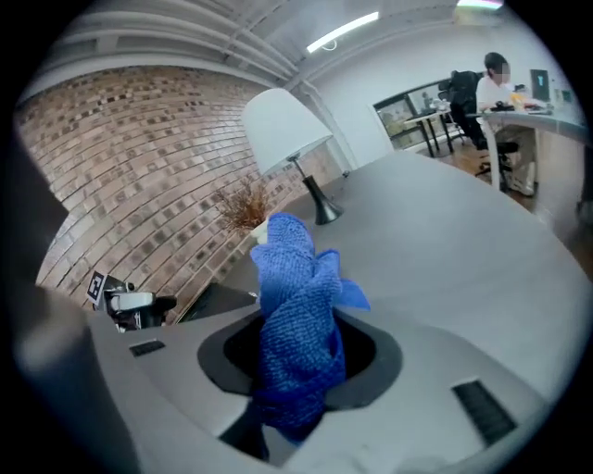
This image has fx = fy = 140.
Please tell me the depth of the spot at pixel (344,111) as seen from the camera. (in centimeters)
Approximately 230.3 centimeters.
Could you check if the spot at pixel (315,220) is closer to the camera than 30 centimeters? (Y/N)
N.
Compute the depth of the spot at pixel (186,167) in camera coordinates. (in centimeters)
Approximately 57.3 centimeters.
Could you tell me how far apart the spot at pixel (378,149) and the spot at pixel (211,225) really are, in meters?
Approximately 3.438 meters.
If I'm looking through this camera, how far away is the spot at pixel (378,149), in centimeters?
Approximately 253.1 centimeters.
